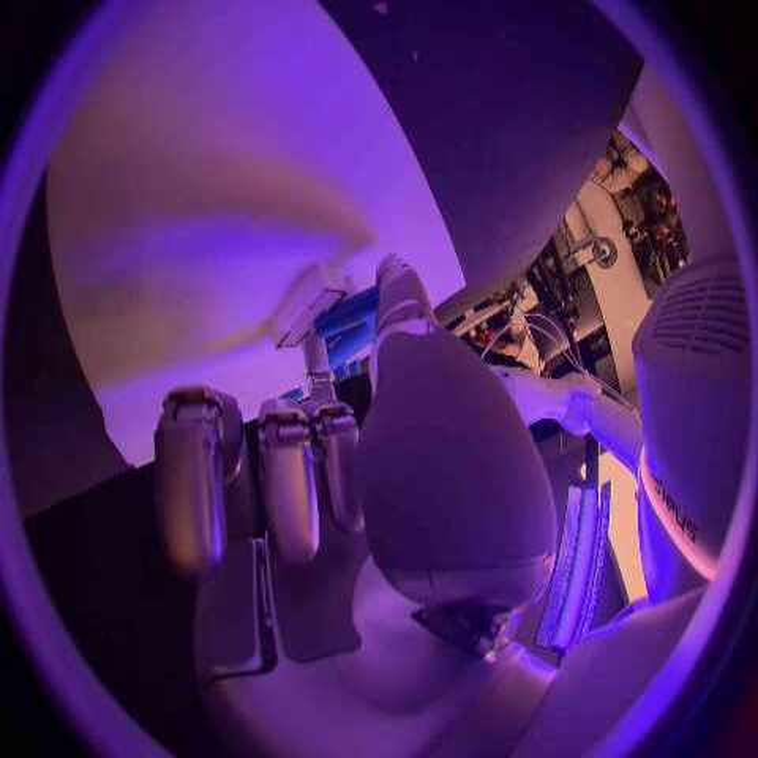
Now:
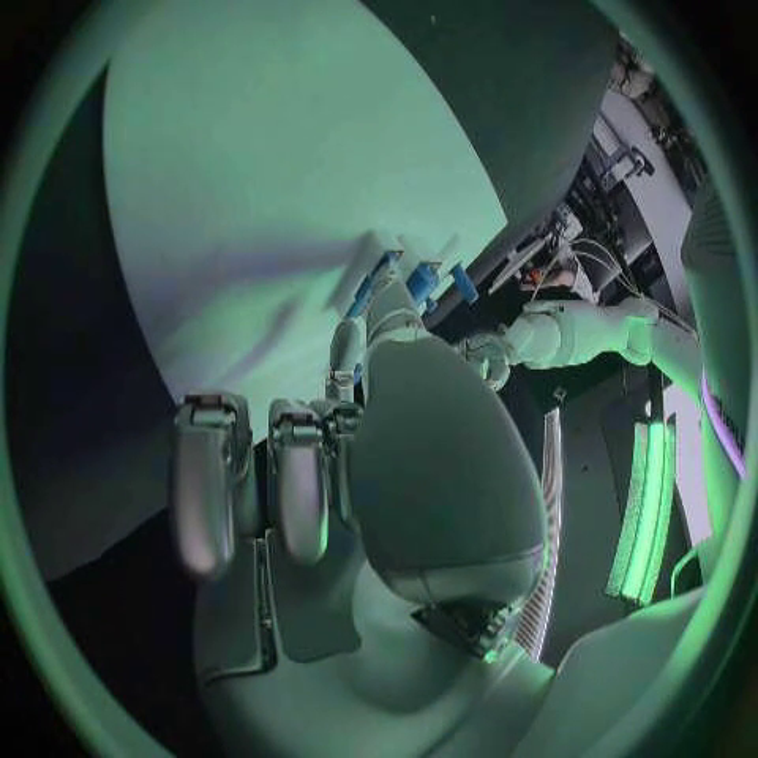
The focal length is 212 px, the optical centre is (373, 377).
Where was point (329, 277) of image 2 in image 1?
[266, 302]
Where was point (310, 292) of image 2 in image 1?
[244, 314]
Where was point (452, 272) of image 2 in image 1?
hidden
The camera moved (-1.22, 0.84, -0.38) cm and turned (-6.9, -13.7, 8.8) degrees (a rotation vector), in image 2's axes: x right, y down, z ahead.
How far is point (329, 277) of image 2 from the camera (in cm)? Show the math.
In image 1: (266, 302)
Lens distortion: too large to triangulate
Depth ≈ 11.8 cm
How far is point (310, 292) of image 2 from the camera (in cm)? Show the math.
In image 1: (244, 314)
Lens distortion: too large to triangulate
Depth ≈ 11.8 cm
